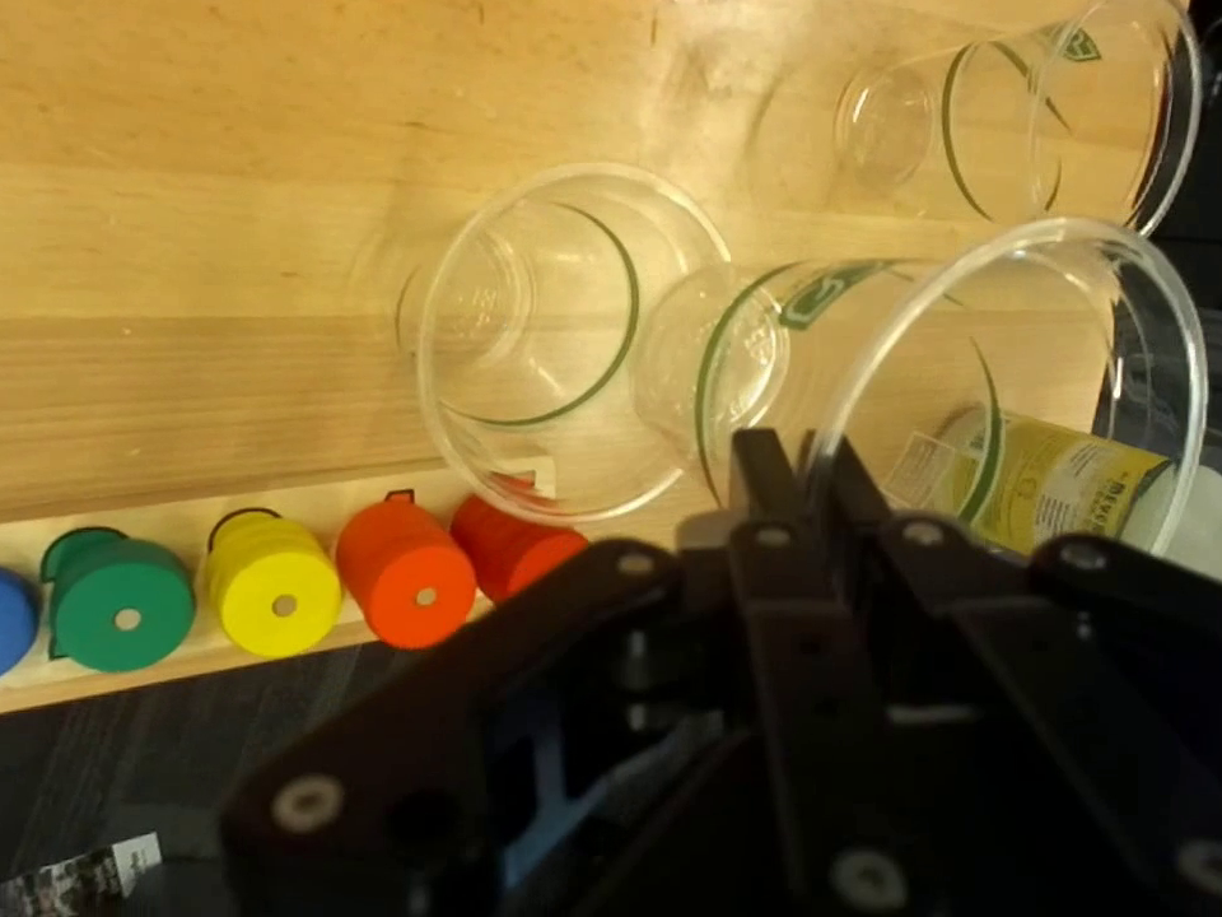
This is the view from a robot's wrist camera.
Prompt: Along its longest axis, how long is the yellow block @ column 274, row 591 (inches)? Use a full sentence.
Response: Based on the photo, the length of the yellow block @ column 274, row 591 is estimated at 2.0 inches.

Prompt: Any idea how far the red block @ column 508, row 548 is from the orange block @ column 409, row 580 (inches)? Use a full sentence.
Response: The 3D distance between the red block @ column 508, row 548 and the orange block @ column 409, row 580 comes to 1.3 inches.

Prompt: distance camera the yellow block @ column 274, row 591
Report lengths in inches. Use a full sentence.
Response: The image puts the yellow block @ column 274, row 591 at a depth of 11.1 inches.

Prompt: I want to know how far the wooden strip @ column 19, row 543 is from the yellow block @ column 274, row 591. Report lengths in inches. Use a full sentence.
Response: The wooden strip @ column 19, row 543 and the yellow block @ column 274, row 591 sit about 2.8 inches from each other.

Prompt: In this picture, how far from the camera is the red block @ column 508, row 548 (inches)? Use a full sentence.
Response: The scene depth at the red block @ column 508, row 548 is 12.2 inches.

